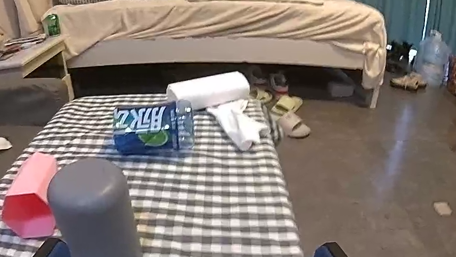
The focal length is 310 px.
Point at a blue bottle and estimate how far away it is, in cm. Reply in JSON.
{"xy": [155, 128], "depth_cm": 41.2}
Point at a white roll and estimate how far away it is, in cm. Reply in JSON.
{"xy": [217, 89], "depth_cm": 54.0}
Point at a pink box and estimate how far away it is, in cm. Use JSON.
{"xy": [25, 211], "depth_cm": 29.7}
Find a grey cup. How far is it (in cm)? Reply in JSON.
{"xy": [87, 194], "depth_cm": 22.8}
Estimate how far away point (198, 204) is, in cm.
35.8
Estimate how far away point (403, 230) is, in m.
0.917
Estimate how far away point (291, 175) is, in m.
1.217
